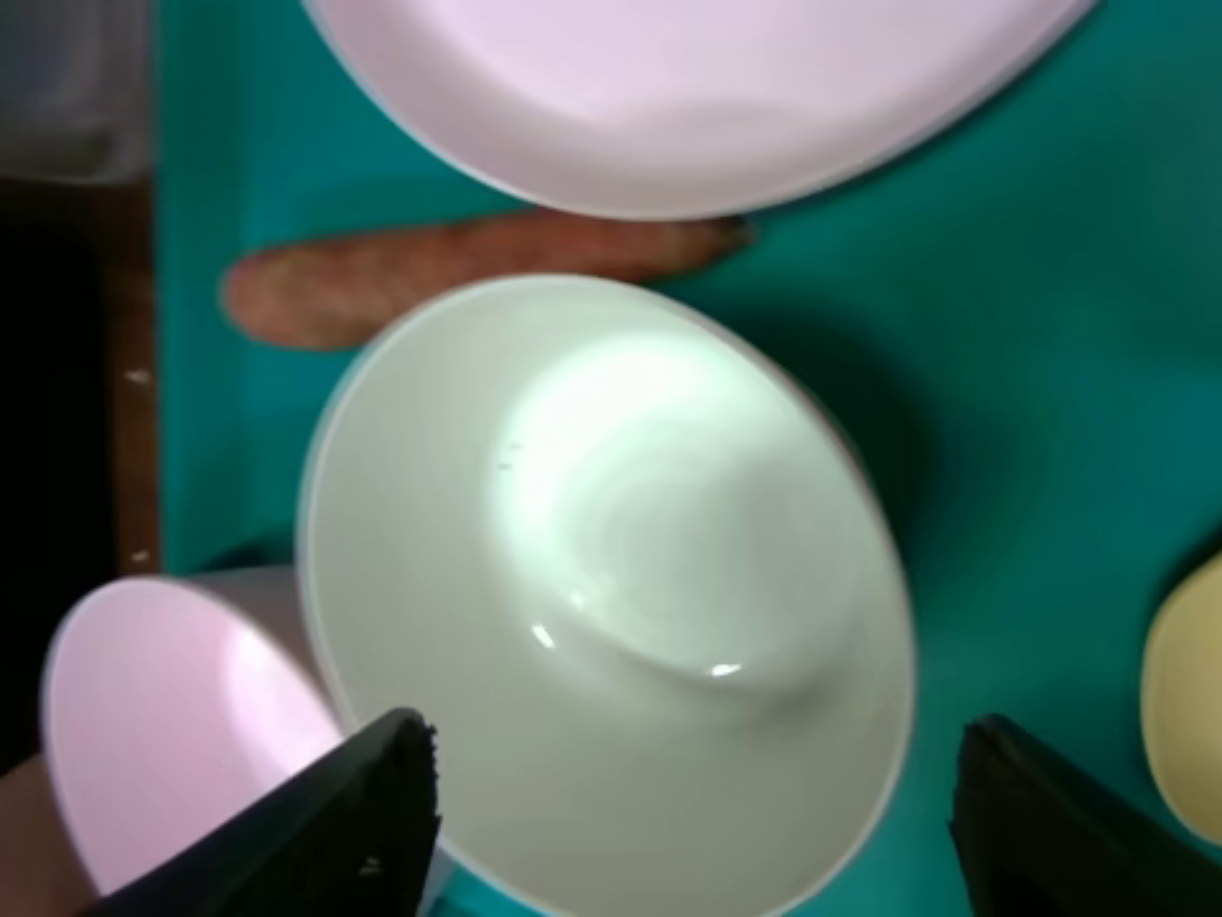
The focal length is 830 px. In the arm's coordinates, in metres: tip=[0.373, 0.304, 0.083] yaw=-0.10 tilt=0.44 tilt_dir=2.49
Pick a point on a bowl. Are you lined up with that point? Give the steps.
Bowl: at (602, 571)
Where the gripper would land: (836, 563)
Offset right in the picture ≈ -0.052 m
Offset up in the picture ≈ -0.009 m
Picture right, in the arm's axes = (cos(yaw), sin(yaw)) = (cos(-0.10), sin(-0.10)) = (0.995, -0.100)
Picture up, in the arm's axes = (-sin(yaw), cos(yaw)) = (0.100, 0.995)
Move = offset right × picture right + offset up × picture up = -0.052 × (0.995, -0.100) + (-0.009) × (0.100, 0.995) = (-0.053, -0.004) m
Target = tip + move = (0.373, 0.304) + (-0.053, -0.004) = (0.320, 0.300) m
Length of the move = √((-0.053)² + (-0.004)²) = 0.053 m
Lined up (within 0.02 m)? 0.053 ≥ 0.02, so no
